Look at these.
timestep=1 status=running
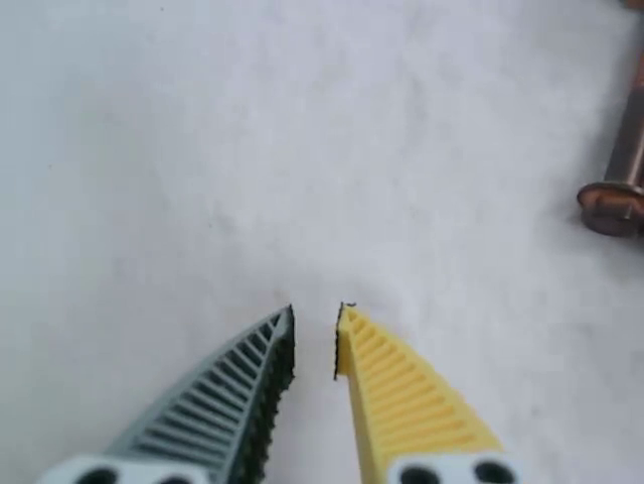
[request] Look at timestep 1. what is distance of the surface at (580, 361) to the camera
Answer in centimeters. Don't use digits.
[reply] thirteen centimetres
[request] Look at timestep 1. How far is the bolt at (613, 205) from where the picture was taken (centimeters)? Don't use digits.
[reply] thirteen centimetres
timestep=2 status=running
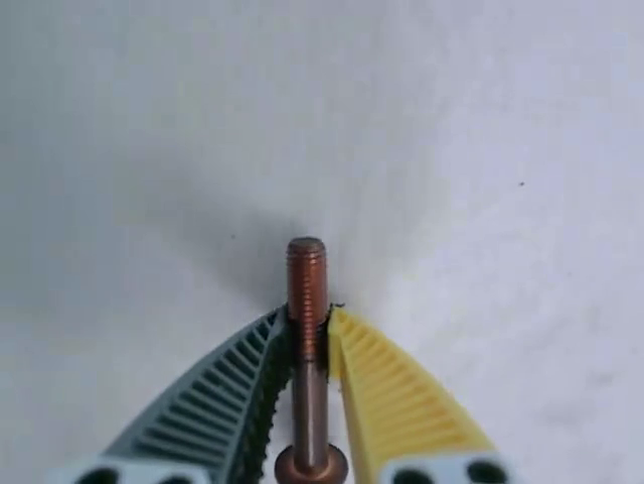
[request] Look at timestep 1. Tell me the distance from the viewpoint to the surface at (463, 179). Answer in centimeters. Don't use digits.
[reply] fifteen centimetres
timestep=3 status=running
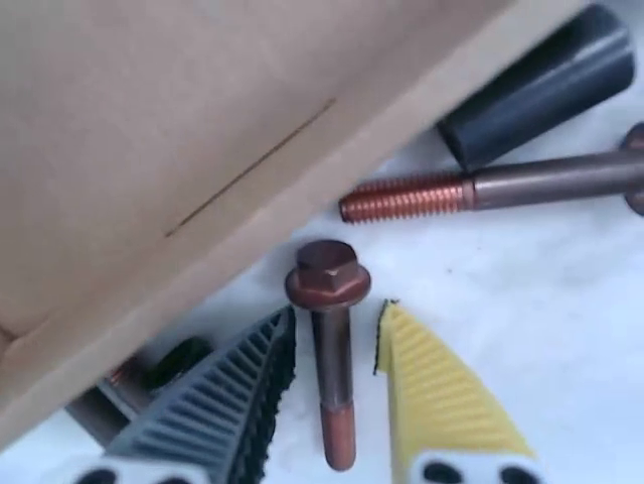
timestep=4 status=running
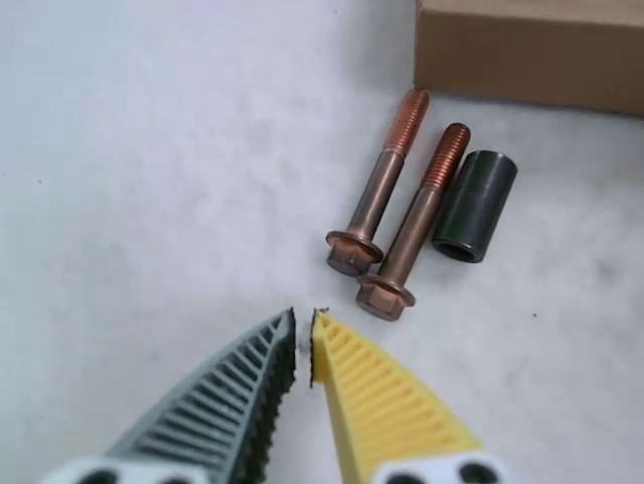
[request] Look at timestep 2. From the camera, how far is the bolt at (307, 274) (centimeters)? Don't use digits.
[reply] eleven centimetres
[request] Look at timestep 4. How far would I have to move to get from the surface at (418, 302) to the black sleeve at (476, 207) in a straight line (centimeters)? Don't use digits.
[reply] four centimetres
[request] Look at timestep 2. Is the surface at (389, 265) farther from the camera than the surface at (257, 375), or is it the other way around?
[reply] the surface at (389, 265)
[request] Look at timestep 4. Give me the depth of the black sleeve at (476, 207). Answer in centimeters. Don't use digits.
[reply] fourteen centimetres
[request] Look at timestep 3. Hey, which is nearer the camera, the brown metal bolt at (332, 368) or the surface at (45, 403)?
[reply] the surface at (45, 403)
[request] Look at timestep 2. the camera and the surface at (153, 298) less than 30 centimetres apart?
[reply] yes
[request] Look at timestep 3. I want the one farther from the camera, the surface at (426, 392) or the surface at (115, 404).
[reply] the surface at (115, 404)
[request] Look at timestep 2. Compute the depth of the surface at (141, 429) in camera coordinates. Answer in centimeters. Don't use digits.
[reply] eight centimetres
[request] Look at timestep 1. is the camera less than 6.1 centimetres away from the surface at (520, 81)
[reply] no
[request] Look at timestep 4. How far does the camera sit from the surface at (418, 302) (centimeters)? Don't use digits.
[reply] sixteen centimetres
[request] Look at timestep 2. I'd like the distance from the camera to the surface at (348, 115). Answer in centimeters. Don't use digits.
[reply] eleven centimetres
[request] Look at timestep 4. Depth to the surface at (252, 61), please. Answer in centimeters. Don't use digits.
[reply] twenty centimetres
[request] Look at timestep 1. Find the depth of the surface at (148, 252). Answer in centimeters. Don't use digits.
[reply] sixteen centimetres
